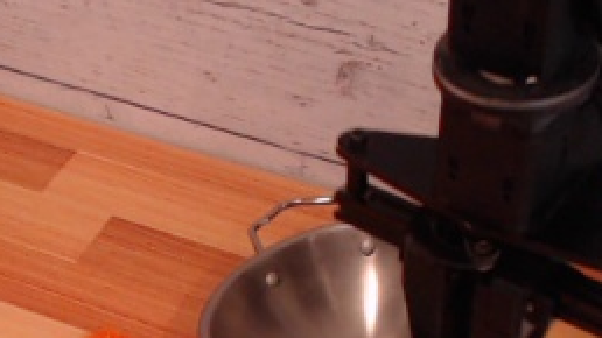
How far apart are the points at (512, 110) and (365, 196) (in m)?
0.08
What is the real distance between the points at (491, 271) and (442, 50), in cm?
7.1
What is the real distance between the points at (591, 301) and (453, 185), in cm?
4.9
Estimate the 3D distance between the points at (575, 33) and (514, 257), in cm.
7.5
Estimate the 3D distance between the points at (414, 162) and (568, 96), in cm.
6.4
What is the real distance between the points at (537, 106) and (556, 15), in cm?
2.3
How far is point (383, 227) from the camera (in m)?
0.42
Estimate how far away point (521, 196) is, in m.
0.37
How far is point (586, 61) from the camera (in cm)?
35.1
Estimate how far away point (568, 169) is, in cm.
37.7
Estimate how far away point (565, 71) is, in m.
0.35
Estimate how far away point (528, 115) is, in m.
0.34
